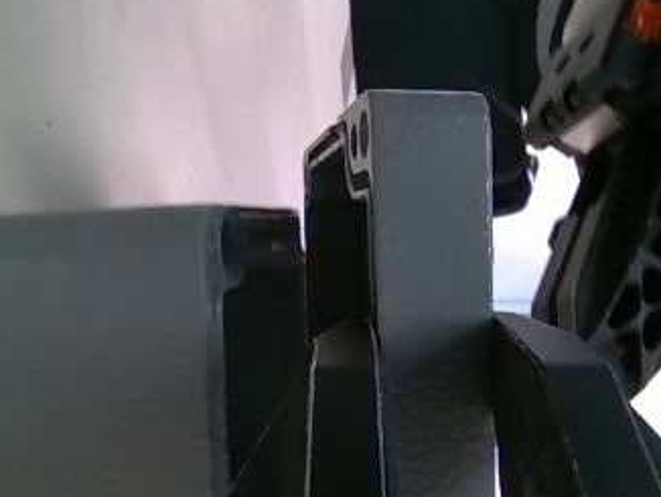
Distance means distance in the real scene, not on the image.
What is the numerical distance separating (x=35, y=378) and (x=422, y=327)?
54 mm

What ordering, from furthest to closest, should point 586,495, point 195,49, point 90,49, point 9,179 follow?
point 195,49, point 90,49, point 9,179, point 586,495

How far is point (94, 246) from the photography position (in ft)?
0.35

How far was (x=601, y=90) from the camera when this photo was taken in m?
0.16

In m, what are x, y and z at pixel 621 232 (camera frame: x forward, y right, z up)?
(0.156, 0.056, 0.003)

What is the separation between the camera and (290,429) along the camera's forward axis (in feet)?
0.24

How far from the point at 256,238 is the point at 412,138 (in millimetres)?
27

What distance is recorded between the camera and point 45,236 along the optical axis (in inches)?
4.34

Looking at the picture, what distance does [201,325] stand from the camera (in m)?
0.10

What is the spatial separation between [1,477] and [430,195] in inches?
2.79

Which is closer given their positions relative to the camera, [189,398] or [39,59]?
[189,398]

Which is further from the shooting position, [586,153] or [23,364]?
[586,153]

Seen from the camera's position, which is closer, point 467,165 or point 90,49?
point 467,165

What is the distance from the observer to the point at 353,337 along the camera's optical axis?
9.0 cm

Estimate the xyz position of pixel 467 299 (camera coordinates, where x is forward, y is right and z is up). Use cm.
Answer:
(9.9, 1.7, -0.6)

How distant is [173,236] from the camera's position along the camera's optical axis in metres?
0.10

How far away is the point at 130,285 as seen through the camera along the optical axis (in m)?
0.10

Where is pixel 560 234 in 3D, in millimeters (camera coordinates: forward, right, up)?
(172, 49, 3)

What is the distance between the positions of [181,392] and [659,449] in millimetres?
59

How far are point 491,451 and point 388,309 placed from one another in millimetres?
21

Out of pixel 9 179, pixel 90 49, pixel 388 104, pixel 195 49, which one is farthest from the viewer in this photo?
pixel 195 49

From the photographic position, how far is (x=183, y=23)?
10.41 inches

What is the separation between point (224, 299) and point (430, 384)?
3.0 centimetres
